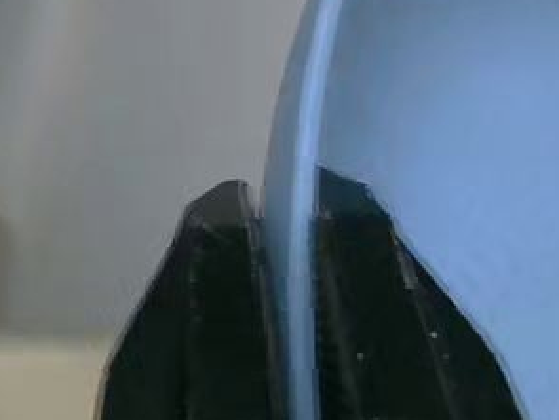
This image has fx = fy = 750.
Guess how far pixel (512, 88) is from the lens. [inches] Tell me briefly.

Somewhere near 5.8 inches.

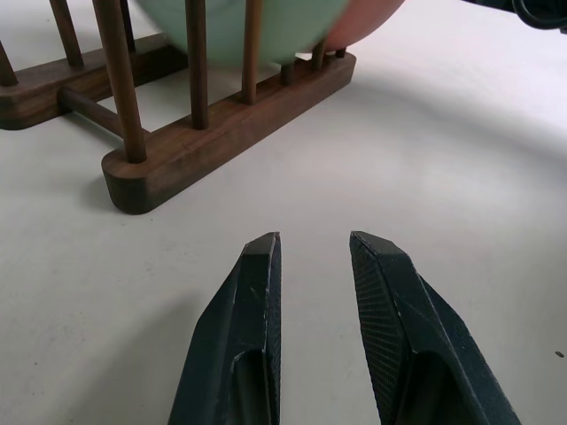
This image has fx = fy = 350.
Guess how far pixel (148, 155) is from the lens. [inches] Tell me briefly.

Somewhere near 6.4 inches.

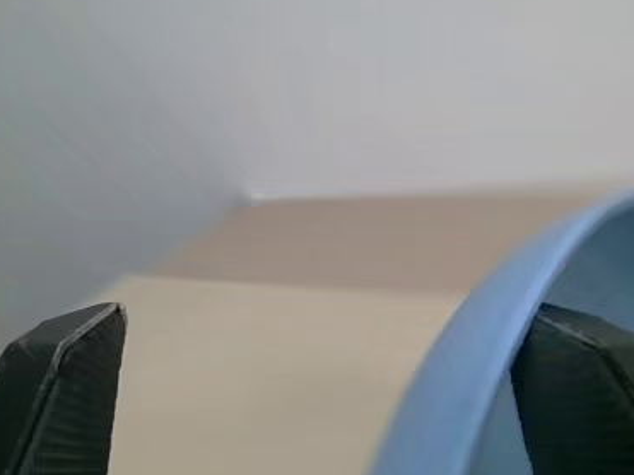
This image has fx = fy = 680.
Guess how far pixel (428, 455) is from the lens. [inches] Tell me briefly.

Somewhere near 3.2 inches.

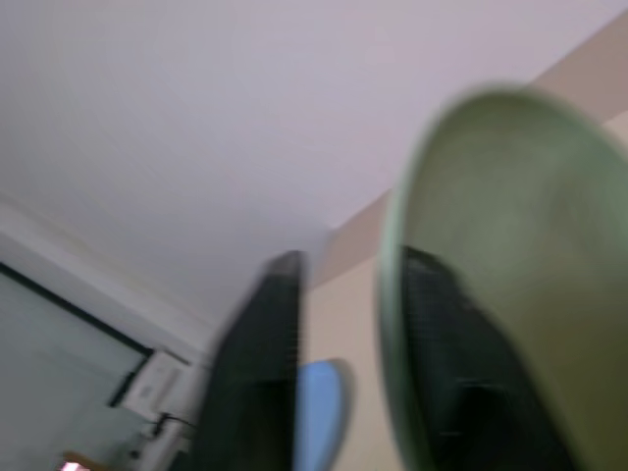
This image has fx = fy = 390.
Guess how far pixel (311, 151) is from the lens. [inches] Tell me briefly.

Somewhere near 32.3 inches.

